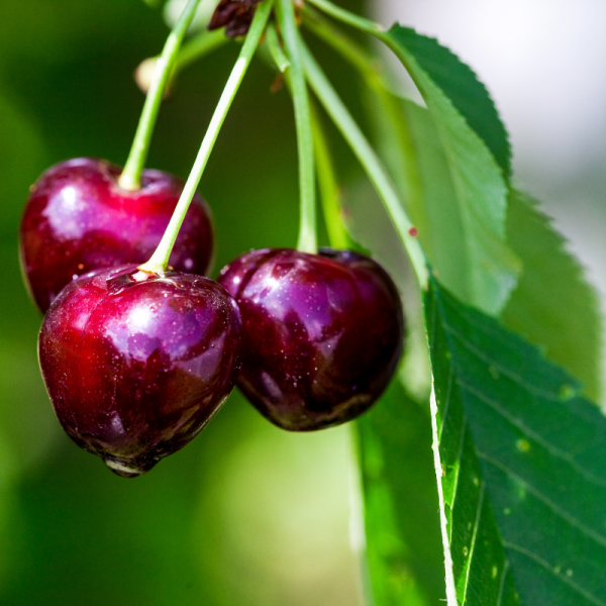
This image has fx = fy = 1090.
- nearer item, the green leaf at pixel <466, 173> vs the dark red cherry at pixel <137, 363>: The dark red cherry
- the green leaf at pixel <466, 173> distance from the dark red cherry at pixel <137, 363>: 55 millimeters
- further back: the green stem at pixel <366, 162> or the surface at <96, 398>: The green stem at pixel <366, 162>
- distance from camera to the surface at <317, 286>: 134 millimeters
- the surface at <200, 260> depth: 145 millimeters
